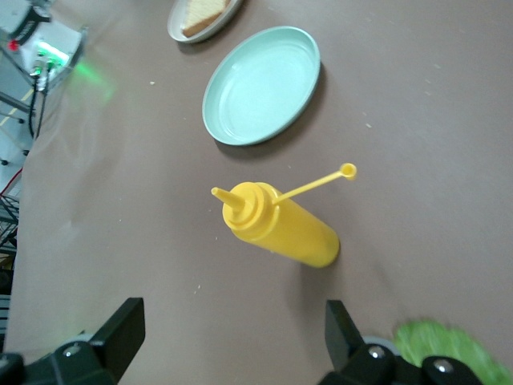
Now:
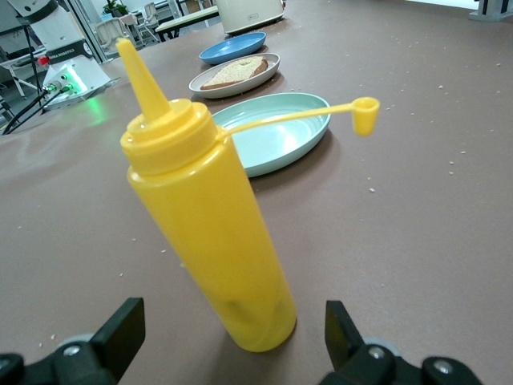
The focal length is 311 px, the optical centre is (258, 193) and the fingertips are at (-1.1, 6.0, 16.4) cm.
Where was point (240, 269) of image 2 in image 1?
[305, 245]
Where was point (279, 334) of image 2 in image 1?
[332, 255]
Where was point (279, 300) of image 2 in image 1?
[328, 242]
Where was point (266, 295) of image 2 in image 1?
[321, 246]
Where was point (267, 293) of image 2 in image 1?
[321, 245]
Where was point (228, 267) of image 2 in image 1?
[300, 247]
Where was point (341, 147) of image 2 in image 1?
[335, 80]
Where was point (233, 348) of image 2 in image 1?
[308, 269]
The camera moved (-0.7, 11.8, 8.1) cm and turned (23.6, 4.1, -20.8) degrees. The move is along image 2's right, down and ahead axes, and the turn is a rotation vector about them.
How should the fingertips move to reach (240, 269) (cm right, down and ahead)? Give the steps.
In image 1: (305, 245)
Lens distortion: small
Corrected for the turn = (305, 245) rotated by (-23.6, -4.1, 20.8) degrees = (238, 404)
Parallax in y = 404 − 269 = 135 px
Pixels from centre = 404 − 193 = 211 px
Depth = (focal length × move down − pixels from centre × move ahead) ÷ parallax = (311 × 11.8 − 211 × 8.1) ÷ 135 = (3669.8 − 1709.1) ÷ 135 = 1960.7 ÷ 135 = 14.5 cm
Right of the camera = (x − centre x) × depth ÷ focal length = (240 − 258) × 14.5 ÷ 311 = -0.8 cm
Down from the camera = (y − centre y) × depth ÷ focal length = (269 − 193) × 14.5 ÷ 311 = 3.5 cm
From the fingertips = (right, down, depth) − fingertips = (-0.8, 3.5, 14.5) − (-1.1, 6.0, 16.4) = (0.3, -2.5, -1.9) cm
Would closing now pinch that exact spot? no
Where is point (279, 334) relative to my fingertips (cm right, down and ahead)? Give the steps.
In image 1: (332, 255)
Lens distortion: small
Corrected for the turn = (332, 255) rotated by (-23.6, -4.1, 20.8) degrees = (264, 430)
Parallax in y = 430 − 334 = 96 px
Pixels from centre = 430 − 193 = 237 px
Depth = (focal length × move down − pixels from centre × move ahead) ÷ parallax = (311 × 11.8 − 237 × 8.1) ÷ 96 = (3669.8 − 1919.7) ÷ 96 = 1750.1 ÷ 96 = 18.2 cm
Right of the camera = (x − centre x) × depth ÷ focal length = (279 − 258) × 18.2 ÷ 311 = 1.2 cm
Down from the camera = (y − centre y) × depth ÷ focal length = (334 − 193) × 18.2 ÷ 311 = 8.3 cm
From the fingertips = (right, down, depth) − fingertips = (1.2, 8.3, 18.2) − (-1.1, 6.0, 16.4) = (2.3, 2.3, 1.8) cm
Would closing now pinch that exact spot? no
